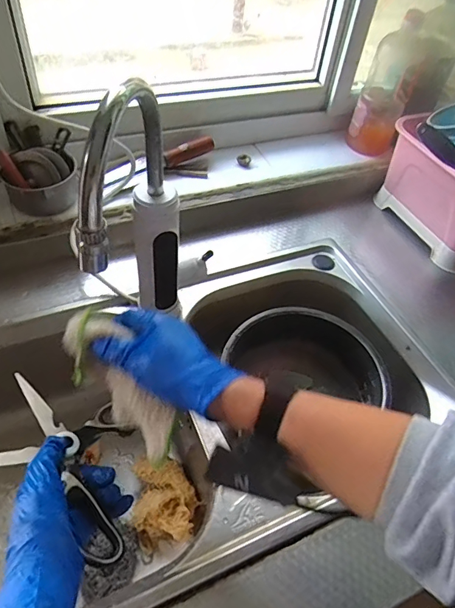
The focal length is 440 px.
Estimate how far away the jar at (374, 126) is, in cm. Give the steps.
Opposite edges: (384, 89), (363, 155)
Real size ≈ 13.7 cm
Size in pixels = sqrt((384 - 363)^2 + (155 - 89)^2) = 69 px
Distance = focal length * real size / size in pixels = 440 * 13.7 / 69 = 87.4 cm
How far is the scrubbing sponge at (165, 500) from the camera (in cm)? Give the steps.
Opposite edges: (147, 460), (147, 553)
Real size ≈ 13.3 cm
Size in pixels = 553 - 460 = 93 px
Distance = focal length * real size / size in pixels = 440 * 13.3 / 93 = 62.9 cm
